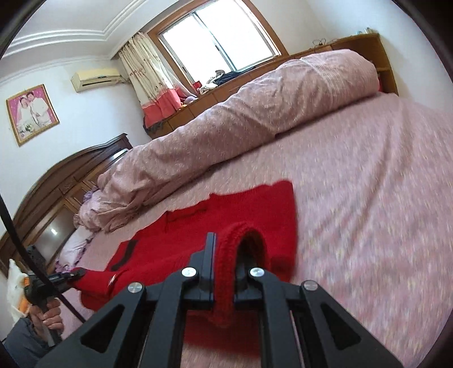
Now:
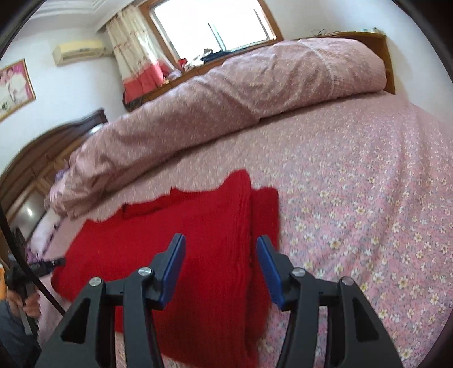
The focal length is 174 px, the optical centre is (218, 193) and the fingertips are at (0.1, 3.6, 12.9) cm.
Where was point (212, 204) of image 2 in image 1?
[246, 203]
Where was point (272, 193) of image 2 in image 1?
[288, 184]
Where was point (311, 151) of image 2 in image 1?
[316, 154]
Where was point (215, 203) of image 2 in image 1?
[249, 202]
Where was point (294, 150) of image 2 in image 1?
[304, 155]
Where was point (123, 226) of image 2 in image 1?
[167, 231]
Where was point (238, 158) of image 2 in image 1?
[262, 166]
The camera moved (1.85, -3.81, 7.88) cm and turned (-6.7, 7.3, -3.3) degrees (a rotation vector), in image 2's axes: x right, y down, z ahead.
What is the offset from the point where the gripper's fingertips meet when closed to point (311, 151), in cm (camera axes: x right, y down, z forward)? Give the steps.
In image 1: (316, 154)
Lens distortion: too large to triangulate
Estimated depth ~ 23.4 cm
Right of the camera ~ 14.4 cm
Down from the camera ~ -6.5 cm
Offset = (right, down, depth) - fingertips = (14.4, -6.5, 23.4) - (0.1, 3.6, 12.9) = (14.3, -10.1, 10.5) cm
Between the fingers? no
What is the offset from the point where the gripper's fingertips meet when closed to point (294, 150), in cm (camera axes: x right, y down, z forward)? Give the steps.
In image 1: (304, 155)
Lens distortion: too large to triangulate
Estimated depth ~ 25.4 cm
Right of the camera ~ 12.3 cm
Down from the camera ~ -7.0 cm
Offset = (right, down, depth) - fingertips = (12.3, -7.0, 25.4) - (0.1, 3.6, 12.9) = (12.2, -10.6, 12.5) cm
Between the fingers? no
